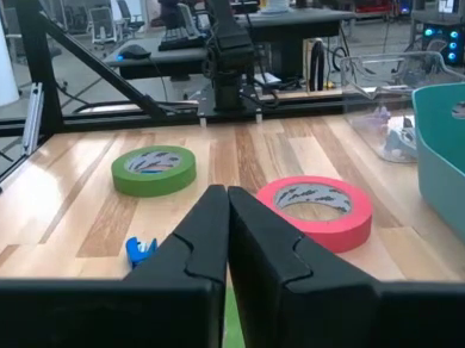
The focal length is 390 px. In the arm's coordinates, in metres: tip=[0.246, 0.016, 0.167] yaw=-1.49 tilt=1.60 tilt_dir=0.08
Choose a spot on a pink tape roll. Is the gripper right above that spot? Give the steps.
Pink tape roll: pixel (341, 234)
Spot straight below the gripper: below the image
Error right in the image ≈ 0.117 m
Error up in the image ≈ 0.212 m
Image right, in the arm's axes = (cos(yaw), sin(yaw)) = (cos(-1.49), sin(-1.49)) = (0.081, -0.997)
Image up, in the arm's axes = (-sin(yaw), cos(yaw)) = (0.997, 0.081)
Move = error right × image right + error up × image up = 0.117 × (0.081, -0.997) + 0.212 × (0.997, 0.081) = (0.221, -0.099) m
Goal = tip + move = (0.246, 0.016) + (0.221, -0.099) = (0.467, -0.083) m
Distance to move = √(0.221² + (-0.099)²) = 0.242 m
Lined up (within 0.02 m)? 0.242 ≥ 0.02, so no
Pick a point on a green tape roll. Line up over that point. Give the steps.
Green tape roll: pixel (154, 171)
Spot straight below the gripper: below the image
Error right in the image ≈ -0.073 m
Error up in the image ≈ 0.383 m
Image right, in the arm's axes = (cos(yaw), sin(yaw)) = (cos(-1.49), sin(-1.49)) = (0.081, -0.997)
Image up, in the arm's axes = (-sin(yaw), cos(yaw)) = (0.997, 0.081)
Move = error right × image right + error up × image up = -0.073 × (0.081, -0.997) + 0.383 × (0.997, 0.081) = (0.376, 0.104) m
Goal = tip + move = (0.246, 0.016) + (0.376, 0.104) = (0.622, 0.120) m
Distance to move = √(0.376² + 0.104²) = 0.390 m
Lined up already (within 0.02 m)? 0.390 ≥ 0.02, so no
